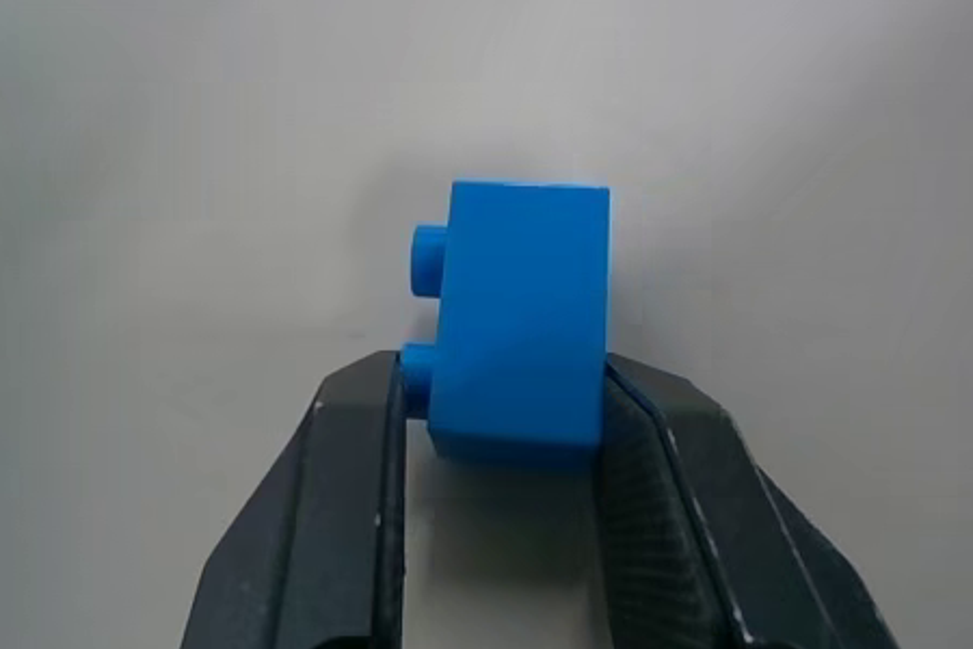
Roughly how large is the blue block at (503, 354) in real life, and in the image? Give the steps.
Real span ≈ 3.0 cm
Edges: (497, 461), (514, 185)
Apparent span = √((514 − 497)² + (461 − 185)²) = 277 px
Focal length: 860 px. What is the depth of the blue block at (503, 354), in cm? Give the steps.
Distance from the camera = focal length × real span ÷ apparent span = 860 × 3.0 ÷ 277 = 9.3 cm
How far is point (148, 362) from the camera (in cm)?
11.2
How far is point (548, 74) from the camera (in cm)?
11.9
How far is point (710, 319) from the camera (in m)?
0.10
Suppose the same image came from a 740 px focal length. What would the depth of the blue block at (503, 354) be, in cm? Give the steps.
Distance from the camera = focal length × real span ÷ apparent span = 740 × 3.0 ÷ 277 = 8.0 cm
